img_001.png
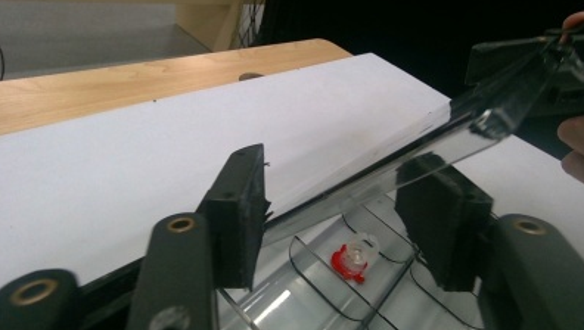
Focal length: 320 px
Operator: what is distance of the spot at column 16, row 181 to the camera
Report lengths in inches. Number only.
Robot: 7.7
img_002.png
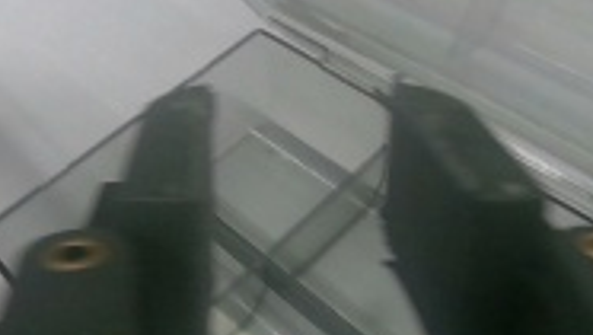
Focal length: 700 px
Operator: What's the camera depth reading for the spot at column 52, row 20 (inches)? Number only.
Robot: 13.4
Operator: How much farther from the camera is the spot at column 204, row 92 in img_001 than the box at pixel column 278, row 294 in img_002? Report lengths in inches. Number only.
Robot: 3.9
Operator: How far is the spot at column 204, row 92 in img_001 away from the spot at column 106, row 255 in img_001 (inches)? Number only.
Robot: 7.5
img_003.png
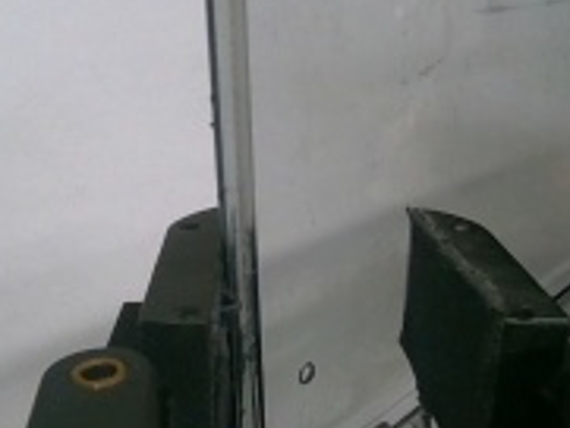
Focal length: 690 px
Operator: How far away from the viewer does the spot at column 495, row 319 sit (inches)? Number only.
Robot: 3.0
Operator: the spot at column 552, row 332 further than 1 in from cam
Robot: Yes
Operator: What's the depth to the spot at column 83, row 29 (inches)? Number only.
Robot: 8.5
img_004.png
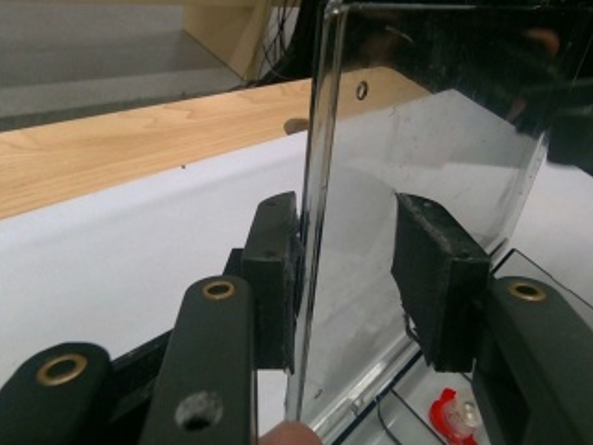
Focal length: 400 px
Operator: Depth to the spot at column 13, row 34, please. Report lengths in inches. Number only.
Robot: 64.5
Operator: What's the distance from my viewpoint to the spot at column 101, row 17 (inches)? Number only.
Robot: 76.0
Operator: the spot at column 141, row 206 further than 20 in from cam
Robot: No
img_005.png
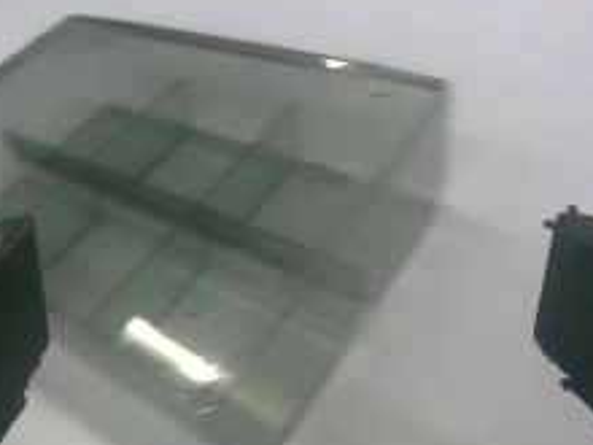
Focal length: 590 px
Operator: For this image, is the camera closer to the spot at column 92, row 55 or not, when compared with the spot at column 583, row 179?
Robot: No
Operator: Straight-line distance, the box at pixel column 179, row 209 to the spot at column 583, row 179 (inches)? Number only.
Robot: 5.6
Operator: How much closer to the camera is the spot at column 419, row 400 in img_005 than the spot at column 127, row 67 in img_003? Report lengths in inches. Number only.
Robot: 1.9
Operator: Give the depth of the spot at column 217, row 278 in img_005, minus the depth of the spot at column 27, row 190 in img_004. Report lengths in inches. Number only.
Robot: -2.0
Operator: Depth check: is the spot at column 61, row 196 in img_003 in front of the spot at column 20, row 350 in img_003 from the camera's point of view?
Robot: No
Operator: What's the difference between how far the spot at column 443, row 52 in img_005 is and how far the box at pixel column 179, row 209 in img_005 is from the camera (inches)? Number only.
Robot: 3.1
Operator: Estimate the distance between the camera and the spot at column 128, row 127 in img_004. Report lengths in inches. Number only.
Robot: 12.8
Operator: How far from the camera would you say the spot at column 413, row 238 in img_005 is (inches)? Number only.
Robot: 7.9
